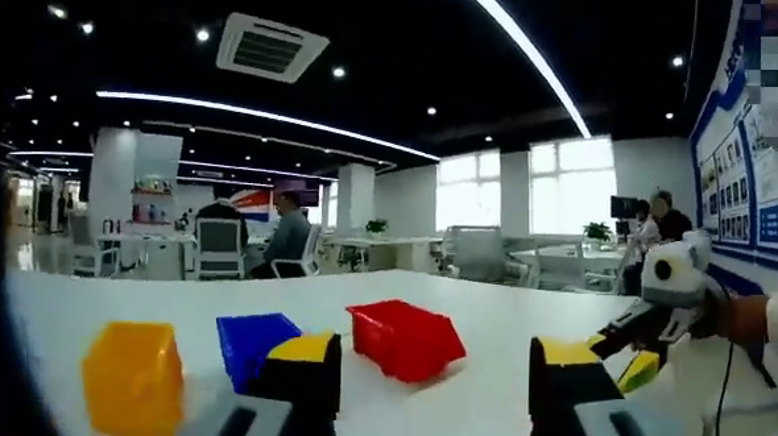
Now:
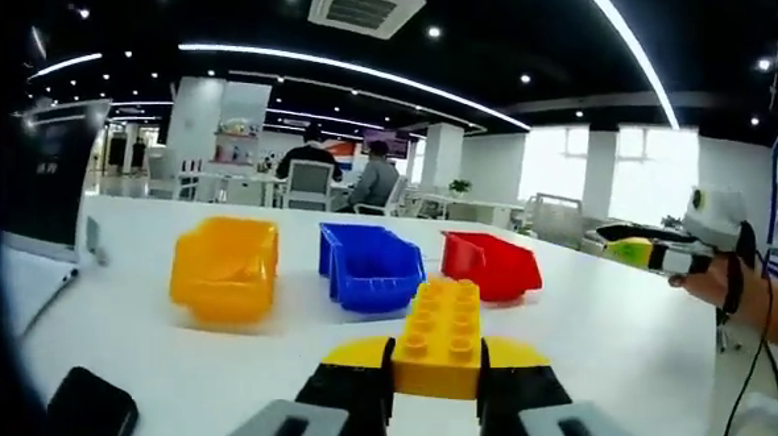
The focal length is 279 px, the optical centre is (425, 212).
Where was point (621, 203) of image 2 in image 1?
[540, 219]
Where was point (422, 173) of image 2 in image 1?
[337, 216]
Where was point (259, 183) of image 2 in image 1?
[176, 244]
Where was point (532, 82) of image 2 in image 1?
[438, 113]
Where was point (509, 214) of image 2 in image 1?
[428, 248]
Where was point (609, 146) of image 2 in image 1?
[522, 166]
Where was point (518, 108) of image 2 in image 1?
[427, 140]
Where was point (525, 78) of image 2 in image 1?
[431, 110]
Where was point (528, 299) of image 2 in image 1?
[454, 368]
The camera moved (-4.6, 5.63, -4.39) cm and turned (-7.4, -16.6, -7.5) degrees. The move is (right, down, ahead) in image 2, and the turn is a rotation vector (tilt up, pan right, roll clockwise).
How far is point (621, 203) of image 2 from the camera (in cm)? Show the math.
In image 1: (540, 219)
Lens distortion: too large to triangulate
Depth ≈ 385.1 cm
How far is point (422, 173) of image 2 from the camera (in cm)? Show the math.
In image 1: (337, 216)
Lens distortion: small
Corrected for the turn = (337, 216) rotated by (7.4, 16.6, 7.5) degrees = (423, 174)
Shift in x = 423 - 422 = 1 px, too small to triangulate
Depth ≈ 578.0 cm
